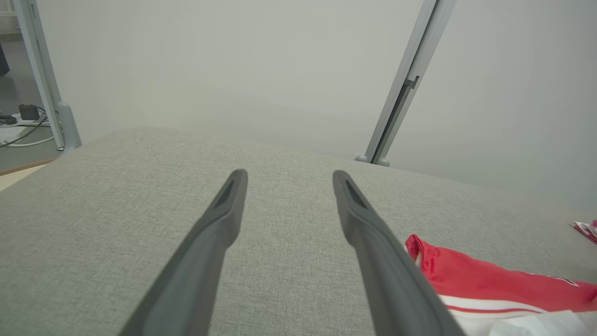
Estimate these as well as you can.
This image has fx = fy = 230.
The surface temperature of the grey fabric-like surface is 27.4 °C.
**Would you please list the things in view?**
Gripper fingers, grey surface, red and white material, pale panels, grey posts, cables.

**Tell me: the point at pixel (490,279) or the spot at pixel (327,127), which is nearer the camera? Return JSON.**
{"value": "point at pixel (490,279)"}

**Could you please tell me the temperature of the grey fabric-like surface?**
The grey fabric-like surface is at 27.4 °C.

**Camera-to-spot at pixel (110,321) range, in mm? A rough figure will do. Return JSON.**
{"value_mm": 150}

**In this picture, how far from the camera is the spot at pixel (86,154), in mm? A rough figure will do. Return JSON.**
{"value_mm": 318}

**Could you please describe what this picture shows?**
Two dark gripper fingers reach over a grey fabric-like surface, with red and white cloth-like material at the lower right and pale panels with grey metal posts behind.

